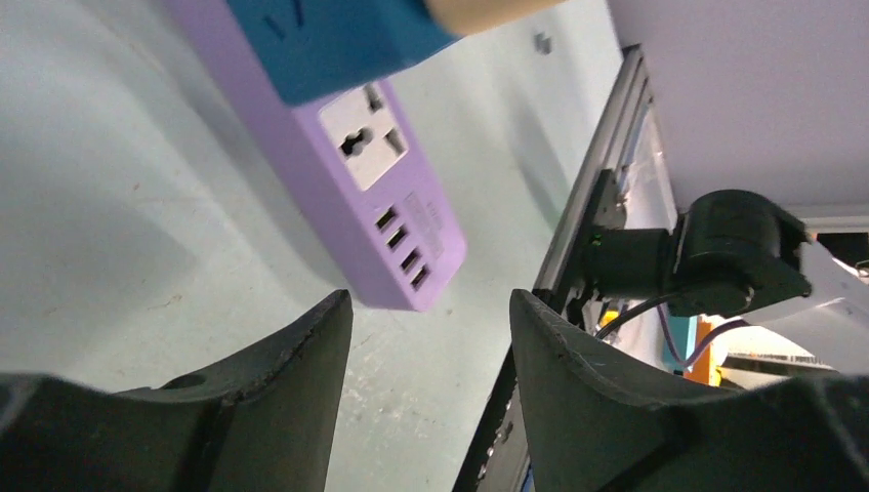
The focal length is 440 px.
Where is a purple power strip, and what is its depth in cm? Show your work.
Pixel: (357, 176)
Edge pixels: (274, 168), (392, 91)
Size in pixels = √((392 - 274)² + (168 - 91)²) = 141 px
True size ≈ 5.6 cm
Depth = focal length × true size / size in pixels = 440 × 5.6 / 141 = 17.5 cm
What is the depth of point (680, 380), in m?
0.073
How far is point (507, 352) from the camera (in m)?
0.310
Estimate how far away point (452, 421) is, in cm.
25.7
